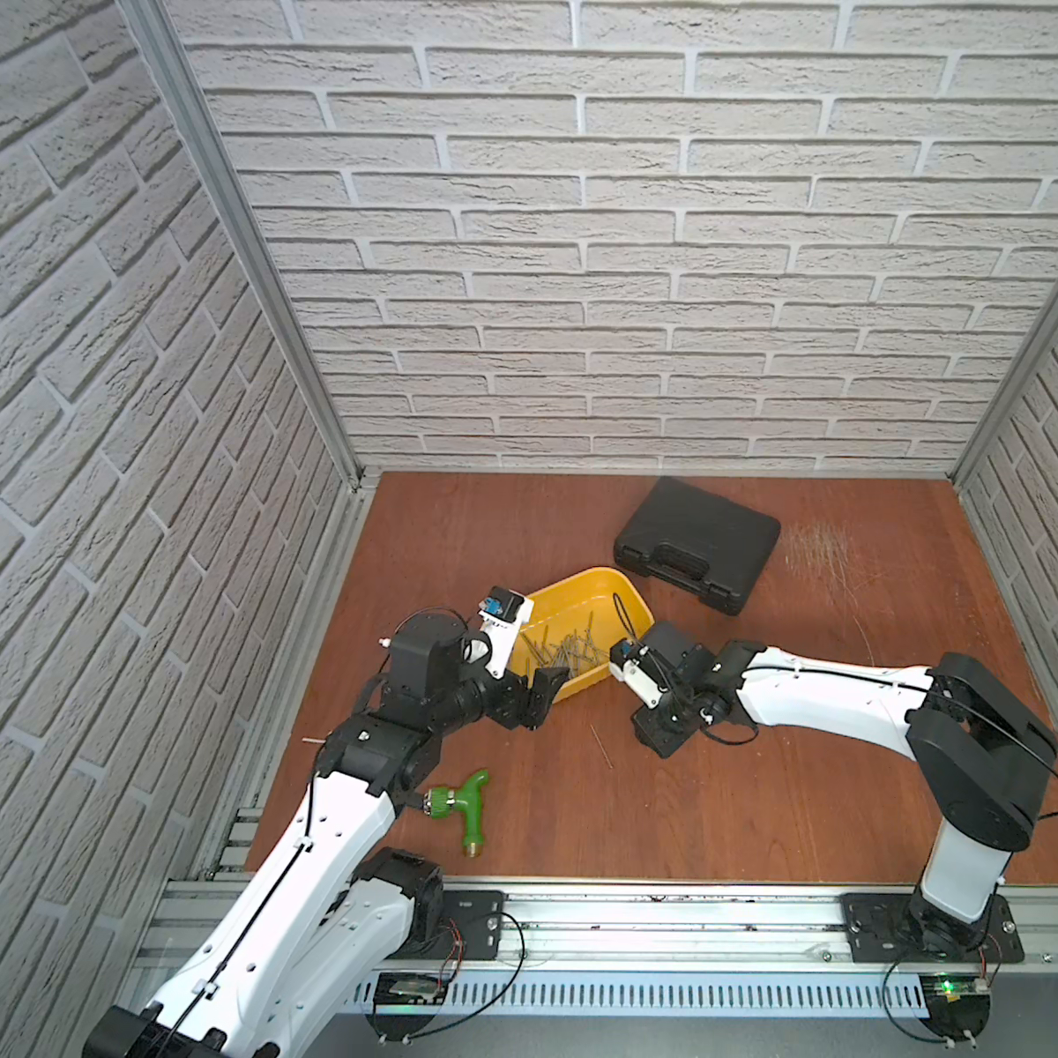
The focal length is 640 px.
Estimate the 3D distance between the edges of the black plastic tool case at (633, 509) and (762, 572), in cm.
24.1
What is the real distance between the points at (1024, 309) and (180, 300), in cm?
119.5
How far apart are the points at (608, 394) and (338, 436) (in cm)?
50.5
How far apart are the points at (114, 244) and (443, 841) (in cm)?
77.5
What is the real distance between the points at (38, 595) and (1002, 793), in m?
0.84
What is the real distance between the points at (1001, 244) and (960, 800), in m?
0.81
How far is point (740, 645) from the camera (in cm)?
67.3
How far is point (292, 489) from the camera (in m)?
1.06
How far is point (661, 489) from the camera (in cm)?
114.1
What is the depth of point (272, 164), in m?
0.84
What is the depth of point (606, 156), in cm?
83.5
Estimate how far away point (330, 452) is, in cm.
119.2
